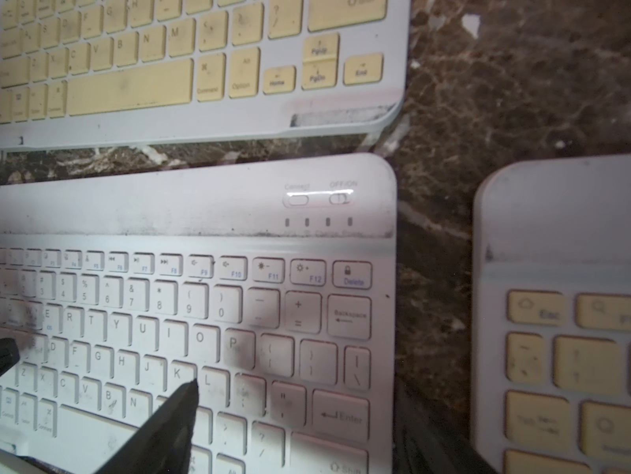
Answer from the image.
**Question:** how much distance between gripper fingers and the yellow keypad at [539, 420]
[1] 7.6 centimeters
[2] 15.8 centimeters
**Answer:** 1

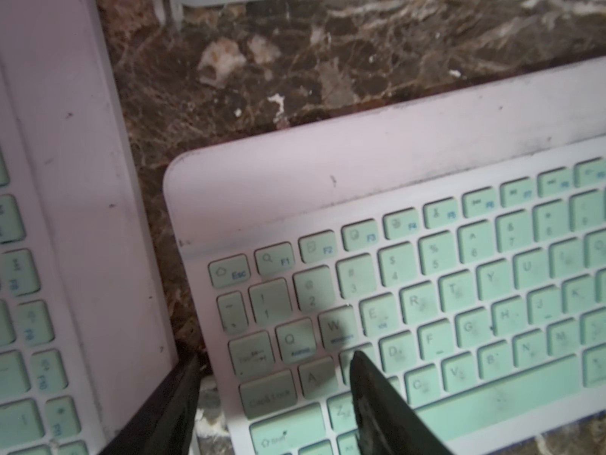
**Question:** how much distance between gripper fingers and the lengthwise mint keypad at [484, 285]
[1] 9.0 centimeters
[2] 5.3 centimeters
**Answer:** 1

